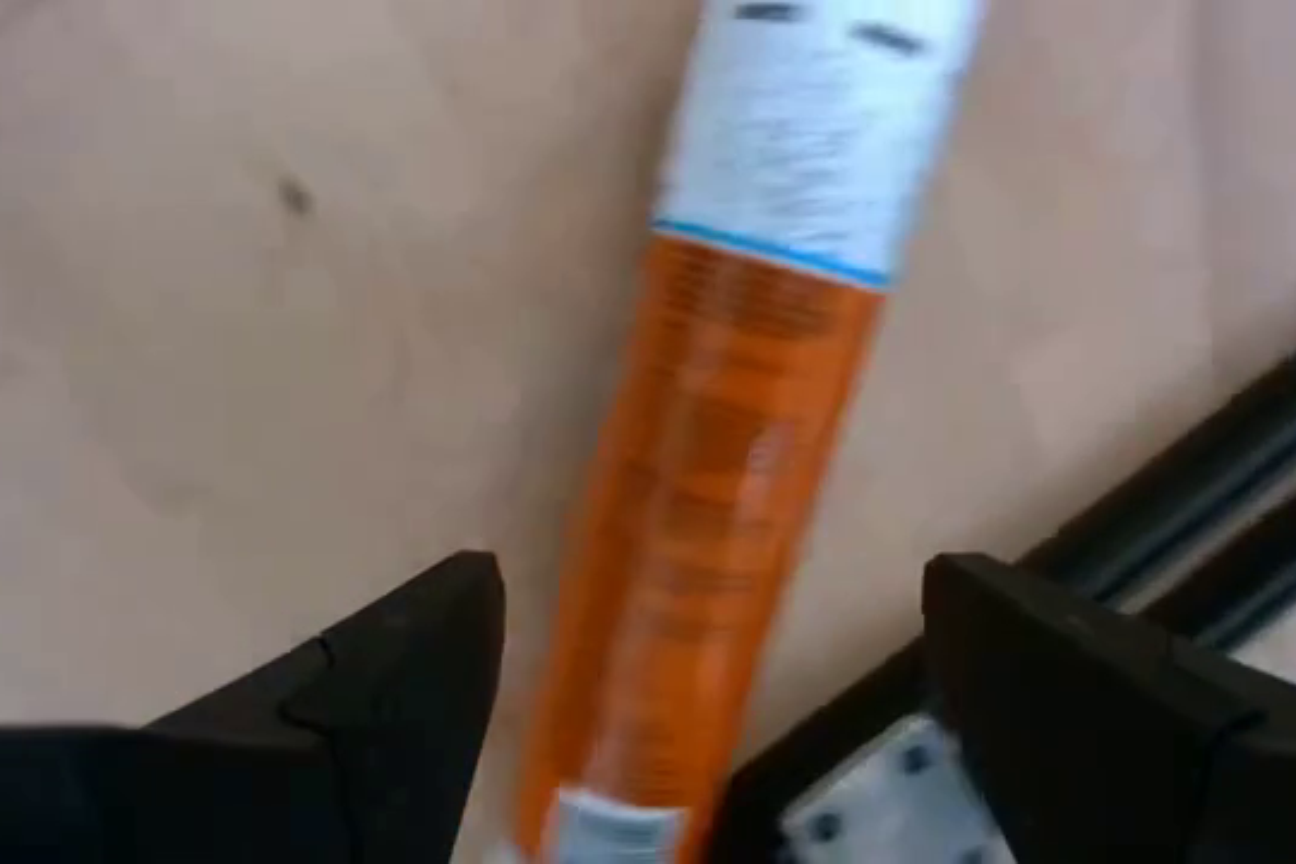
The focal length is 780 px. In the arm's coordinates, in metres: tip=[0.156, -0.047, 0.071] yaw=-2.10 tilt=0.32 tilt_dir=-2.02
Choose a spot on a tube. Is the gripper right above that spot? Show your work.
Tube: pixel (735, 457)
Spot straight below the gripper: (614, 446)
Offset right in the image ~ 0.020 m
Offset up in the image ~ 0.001 m
Image right, in the arm's axes = (cos(yaw), sin(yaw)) = (cos(-2.10), sin(-2.10)) = (-0.505, -0.863)
Image up, in the arm's axes = (-sin(yaw), cos(yaw)) = (0.863, -0.505)
Move = offset right * image right + offset up * image up = 0.020 * (-0.505, -0.863) + 0.001 * (0.863, -0.505) = (-0.009, -0.018) m
New position = tip + move = (0.156, -0.047) + (-0.009, -0.018) = (0.147, -0.065) m
Distance to move = sqrt((-0.009)**2 + (-0.018)**2) = 0.02012 m
Lined up (within 0.02 m)? 0.02012 >= 0.02, so no
